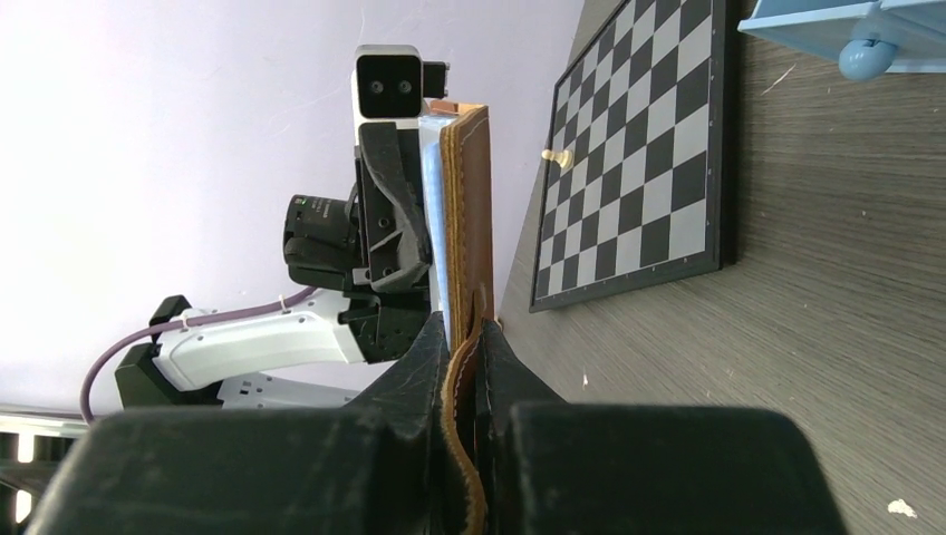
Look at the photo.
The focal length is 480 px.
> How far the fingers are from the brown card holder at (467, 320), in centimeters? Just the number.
4.0
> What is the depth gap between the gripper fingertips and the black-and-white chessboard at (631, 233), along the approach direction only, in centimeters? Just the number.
19.1
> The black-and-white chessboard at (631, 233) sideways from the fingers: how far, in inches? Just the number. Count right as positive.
5.1
